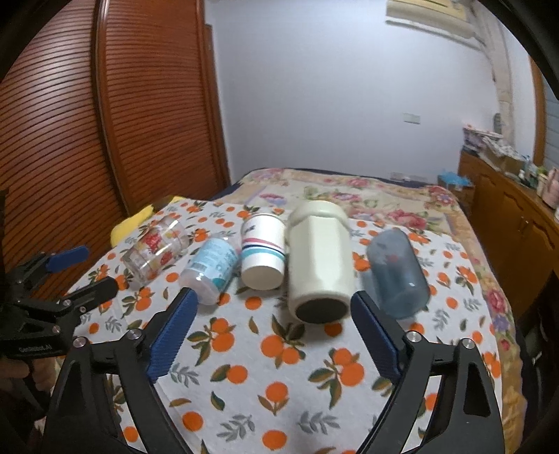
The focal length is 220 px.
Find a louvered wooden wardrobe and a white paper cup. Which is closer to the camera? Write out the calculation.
Louvered wooden wardrobe: pixel (107, 126), depth ≈ 56.3 cm
White paper cup: pixel (262, 268), depth ≈ 24.2 cm
Compare the depths: 24.2 < 56.3
Closer: white paper cup
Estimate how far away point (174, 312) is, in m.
0.091
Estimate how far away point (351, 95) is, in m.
1.590
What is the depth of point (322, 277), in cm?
19.1
